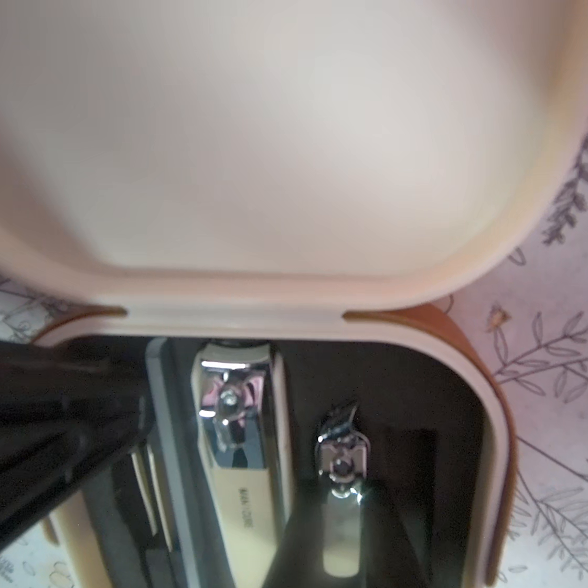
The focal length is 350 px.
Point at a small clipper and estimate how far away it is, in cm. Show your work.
Location: (238, 383)
Opposite edges: (207, 479), (290, 470)
Size in the image = √((290 - 207)² + (479 - 470)²) = 83 px
Real size ≈ 2.1 cm
Depth = focal length × real size / size in the image = 350 × 2.1 / 83 = 8.9 cm
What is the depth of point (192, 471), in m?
0.096
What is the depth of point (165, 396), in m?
0.084
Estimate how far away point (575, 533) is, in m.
0.100
